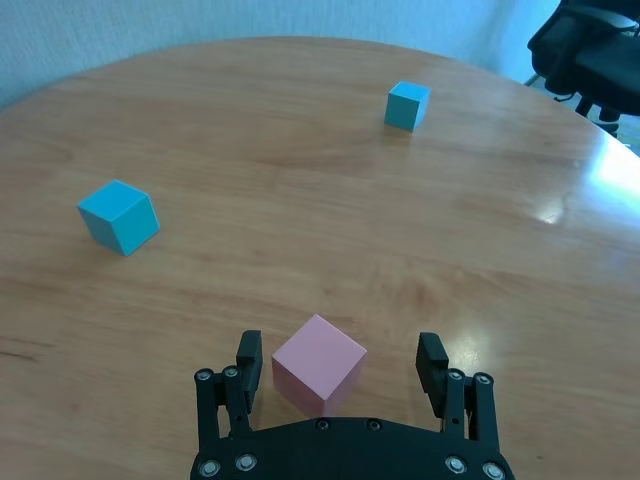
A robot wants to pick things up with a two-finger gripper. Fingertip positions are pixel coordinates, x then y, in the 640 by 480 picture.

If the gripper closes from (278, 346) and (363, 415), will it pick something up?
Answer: Yes

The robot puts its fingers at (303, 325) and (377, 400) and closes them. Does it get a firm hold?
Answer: Yes

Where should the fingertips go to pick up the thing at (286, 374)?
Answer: [[249, 406], [373, 348]]

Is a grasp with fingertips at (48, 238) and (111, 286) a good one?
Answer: No

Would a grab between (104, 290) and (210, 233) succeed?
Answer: No

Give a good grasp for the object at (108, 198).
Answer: [[71, 253], [173, 205]]

